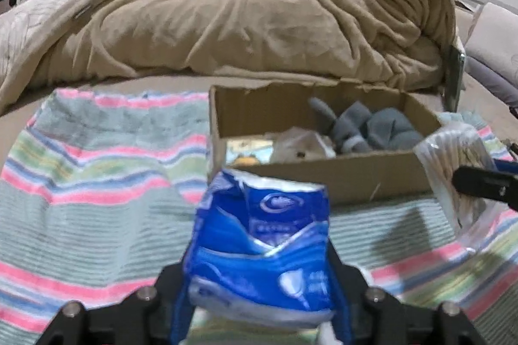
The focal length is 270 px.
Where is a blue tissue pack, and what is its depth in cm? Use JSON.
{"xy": [260, 244], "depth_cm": 9.4}
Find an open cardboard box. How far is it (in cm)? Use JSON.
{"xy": [372, 175], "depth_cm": 21.0}
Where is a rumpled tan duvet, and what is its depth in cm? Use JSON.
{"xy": [217, 15], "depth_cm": 42.1}
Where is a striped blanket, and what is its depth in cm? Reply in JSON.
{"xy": [96, 210], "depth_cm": 22.0}
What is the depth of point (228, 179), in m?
0.118
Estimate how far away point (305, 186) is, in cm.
12.6
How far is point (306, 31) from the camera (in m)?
0.456
